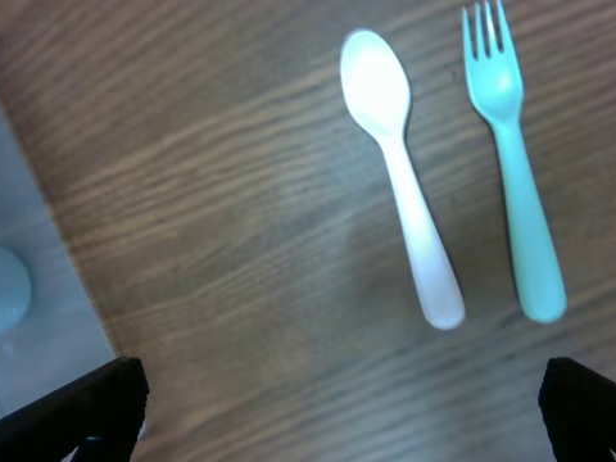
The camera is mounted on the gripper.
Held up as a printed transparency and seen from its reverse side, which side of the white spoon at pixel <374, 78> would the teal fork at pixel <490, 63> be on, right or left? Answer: Left
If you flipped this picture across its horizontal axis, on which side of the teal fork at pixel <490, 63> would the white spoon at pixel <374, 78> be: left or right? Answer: Left
